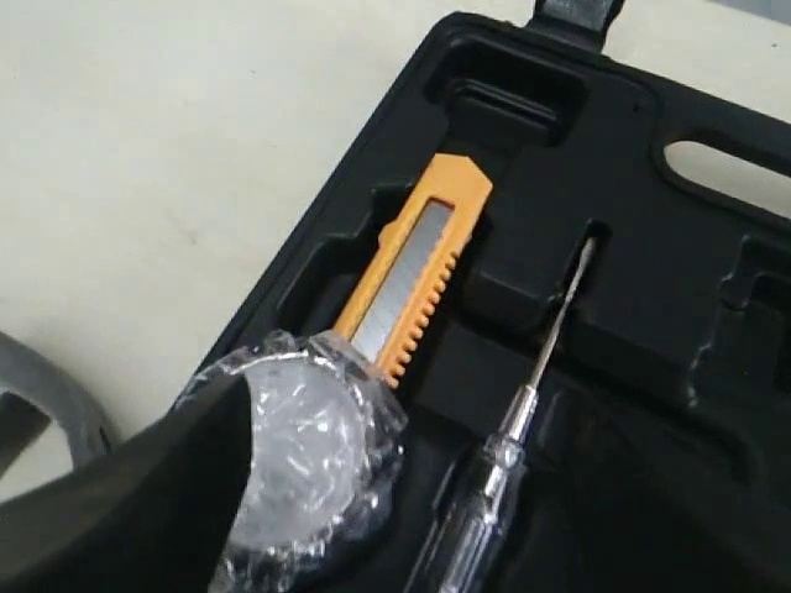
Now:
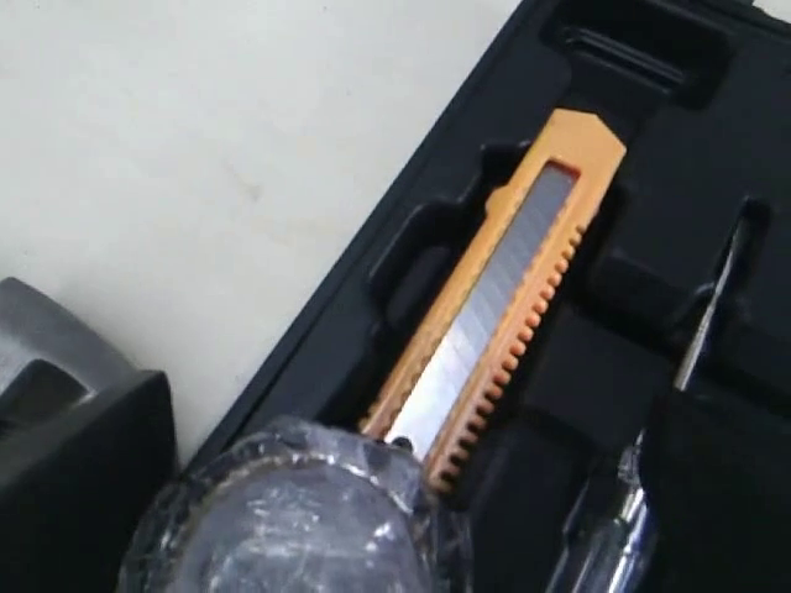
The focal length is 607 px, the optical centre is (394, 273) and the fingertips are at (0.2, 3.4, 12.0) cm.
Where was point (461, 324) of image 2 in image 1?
[355, 339]
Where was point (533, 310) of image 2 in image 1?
[415, 325]
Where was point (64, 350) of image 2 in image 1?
[28, 383]
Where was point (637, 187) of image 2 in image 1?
[500, 217]
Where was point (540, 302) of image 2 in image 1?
[422, 317]
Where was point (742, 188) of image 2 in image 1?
[587, 213]
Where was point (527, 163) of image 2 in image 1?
[412, 201]
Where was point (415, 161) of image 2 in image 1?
[317, 203]
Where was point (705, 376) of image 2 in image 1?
[560, 370]
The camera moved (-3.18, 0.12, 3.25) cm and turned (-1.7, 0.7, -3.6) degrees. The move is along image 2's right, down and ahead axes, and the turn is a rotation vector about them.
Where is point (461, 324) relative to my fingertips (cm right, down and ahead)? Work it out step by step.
In image 1: (355, 339)
Lens distortion: small
Without the rotation = (355, 339) rotated by (1.7, -0.7, 3.6) degrees = (344, 318)
Parallax in x = 344 − 461 = -117 px
Pixels from centre = 344 − 394 = -50 px
Depth = (focal length × move right − pixels from centre × move ahead) / parallax = (607 × (-3.18) − (-50) × 3.25) / (-117) = (-1930.26 − (-162.5)) / (-117) = -1767.76 / (-117) = 15.1 cm
Right of the camera = (x − centre x) × depth / focal length = (461 − 394) × 15.1 / 607 = 1.7 cm
Down from the camera = (y − centre y) × depth / focal length = (324 − 273) × 15.1 / 607 = 1.3 cm
Offset = (right, down, depth) − fingertips = (1.7, 1.3, 15.1) − (0.2, 3.4, 12.0) = (1.5, -2.1, 3.1) cm
Is that point where the fingertips would close? no
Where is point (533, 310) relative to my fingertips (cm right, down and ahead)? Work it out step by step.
In image 1: (415, 325)
Lens distortion: small
Without the rotation = (415, 325) rotated by (1.7, -0.7, 3.6) degrees = (405, 308)
Parallax in x = 405 − 533 = -128 px
Pixels from centre = 405 − 394 = 11 px
Depth = (focal length × move right − pixels from centre × move ahead) / parallax = (607 × (-3.18) − 11 × 3.25) / (-128) = (-1930.26 − 35.75) / (-128) = -1966.01 / (-128) = 15.4 cm
Right of the camera = (x − centre x) × depth / focal length = (533 − 394) × 15.4 / 607 = 3.5 cm
Down from the camera = (y − centre y) × depth / focal length = (310 − 273) × 15.4 / 607 = 0.9 cm
Offset = (right, down, depth) − fingertips = (3.5, 0.9, 15.4) − (0.2, 3.4, 12.0) = (3.3, -2.5, 3.4) cm
Is that point where the fingertips would close? no
